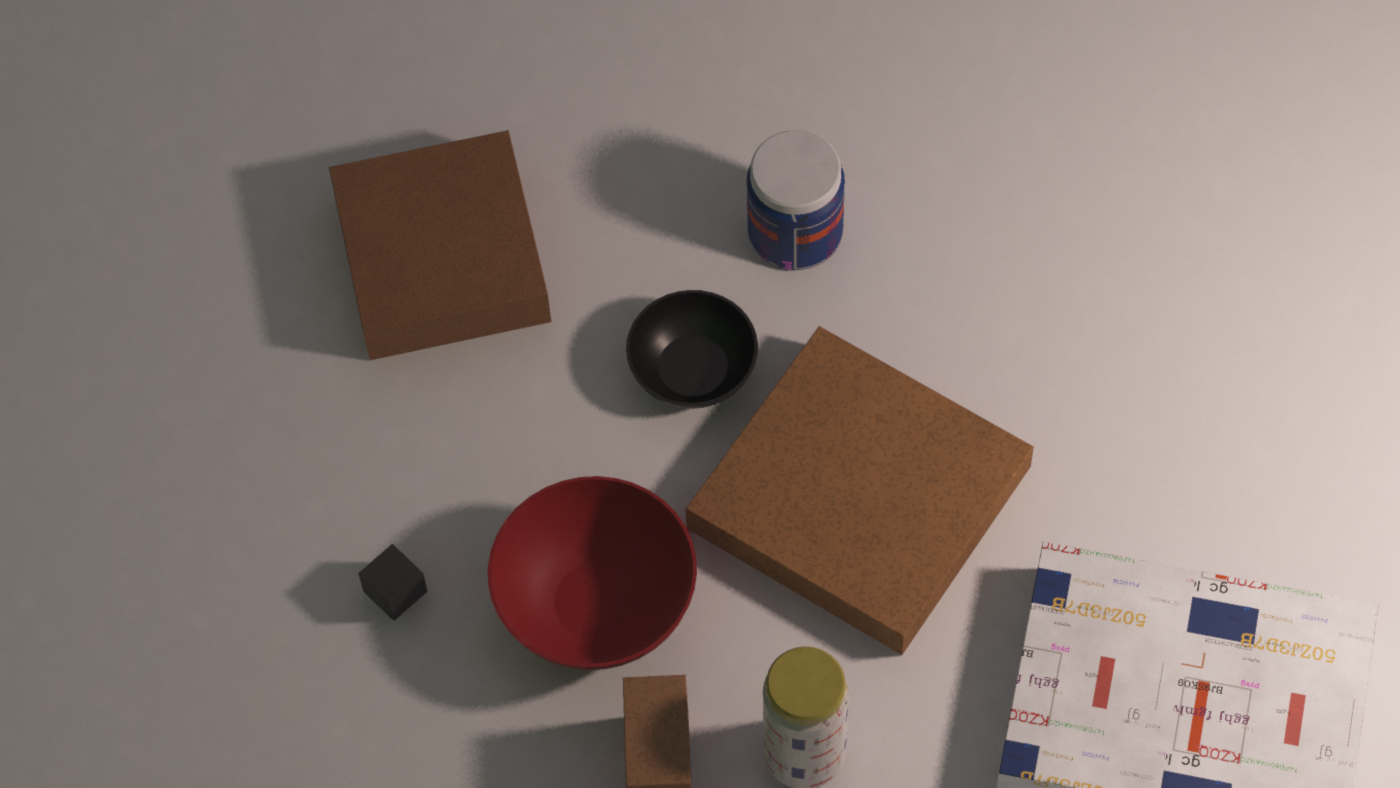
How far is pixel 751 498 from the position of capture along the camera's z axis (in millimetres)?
2748

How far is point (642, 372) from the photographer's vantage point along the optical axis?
2829mm

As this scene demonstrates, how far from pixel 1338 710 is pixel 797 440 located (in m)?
0.494

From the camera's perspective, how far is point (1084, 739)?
8.620 feet

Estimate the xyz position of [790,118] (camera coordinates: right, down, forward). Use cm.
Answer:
(8.1, -24.6, 296.4)

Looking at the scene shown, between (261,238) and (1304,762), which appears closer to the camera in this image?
(1304,762)

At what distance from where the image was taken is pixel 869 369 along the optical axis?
9.189ft

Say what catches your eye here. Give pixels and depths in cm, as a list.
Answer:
- bowl [592, 572]: 275.9 cm

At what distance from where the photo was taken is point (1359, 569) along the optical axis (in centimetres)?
274.9

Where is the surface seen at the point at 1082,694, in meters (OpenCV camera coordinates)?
(0.304, 0.239, 2.645)

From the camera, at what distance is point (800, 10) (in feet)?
9.899

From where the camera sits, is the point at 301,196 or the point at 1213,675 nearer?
the point at 1213,675

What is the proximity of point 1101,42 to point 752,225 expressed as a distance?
38.3cm

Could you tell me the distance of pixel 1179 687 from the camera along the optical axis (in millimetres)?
2646

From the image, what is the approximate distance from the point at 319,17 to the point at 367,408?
406 mm

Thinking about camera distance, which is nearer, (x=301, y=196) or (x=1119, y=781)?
(x=1119, y=781)

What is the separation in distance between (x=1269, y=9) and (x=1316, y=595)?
606 millimetres

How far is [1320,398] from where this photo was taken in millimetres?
2823
